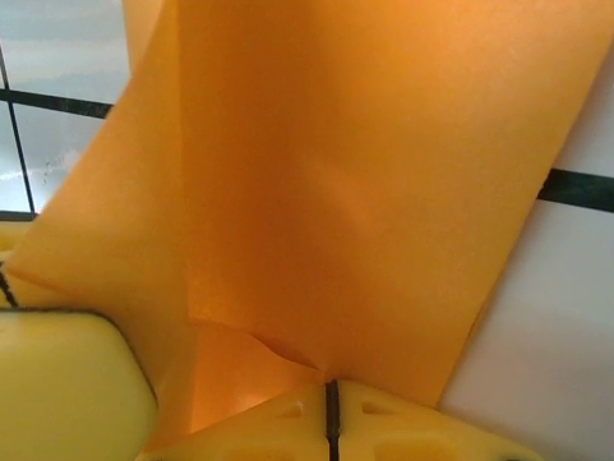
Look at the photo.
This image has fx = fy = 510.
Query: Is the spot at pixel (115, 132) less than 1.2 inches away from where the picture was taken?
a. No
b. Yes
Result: a
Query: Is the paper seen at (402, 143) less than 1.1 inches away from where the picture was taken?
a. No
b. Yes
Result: a
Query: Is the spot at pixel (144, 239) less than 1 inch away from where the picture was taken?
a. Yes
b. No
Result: b
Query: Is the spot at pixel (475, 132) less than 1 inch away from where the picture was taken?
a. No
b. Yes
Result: a
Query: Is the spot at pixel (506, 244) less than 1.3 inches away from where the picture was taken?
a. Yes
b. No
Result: b
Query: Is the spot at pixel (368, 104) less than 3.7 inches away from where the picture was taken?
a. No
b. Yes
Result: b
